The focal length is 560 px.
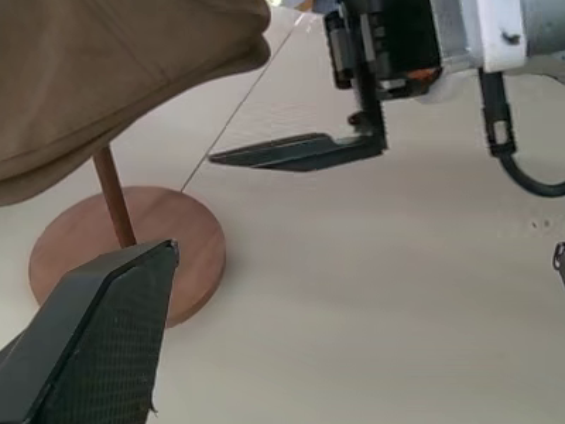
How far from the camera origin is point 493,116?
217 millimetres

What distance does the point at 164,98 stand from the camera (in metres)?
0.26

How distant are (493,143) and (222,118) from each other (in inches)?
14.17

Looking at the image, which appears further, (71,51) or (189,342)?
(189,342)

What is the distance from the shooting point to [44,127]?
0.25 metres

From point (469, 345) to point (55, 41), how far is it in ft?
1.01

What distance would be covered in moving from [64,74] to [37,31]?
2.1 centimetres

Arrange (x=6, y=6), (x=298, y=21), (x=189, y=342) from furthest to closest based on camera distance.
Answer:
(x=298, y=21)
(x=189, y=342)
(x=6, y=6)

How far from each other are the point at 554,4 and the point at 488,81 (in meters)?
0.07

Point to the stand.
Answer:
[126, 242]

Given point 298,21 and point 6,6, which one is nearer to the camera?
point 6,6

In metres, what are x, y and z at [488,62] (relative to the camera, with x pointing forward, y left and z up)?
(0.207, -0.078, 0.057)

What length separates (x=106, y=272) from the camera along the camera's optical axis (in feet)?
0.26

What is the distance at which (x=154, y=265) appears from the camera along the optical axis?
0.308 ft

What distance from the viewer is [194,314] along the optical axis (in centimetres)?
38.8

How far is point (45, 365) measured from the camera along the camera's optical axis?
0.211ft

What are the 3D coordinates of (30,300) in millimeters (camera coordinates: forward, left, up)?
(388, 171, -60)

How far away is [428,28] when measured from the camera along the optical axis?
23.5cm
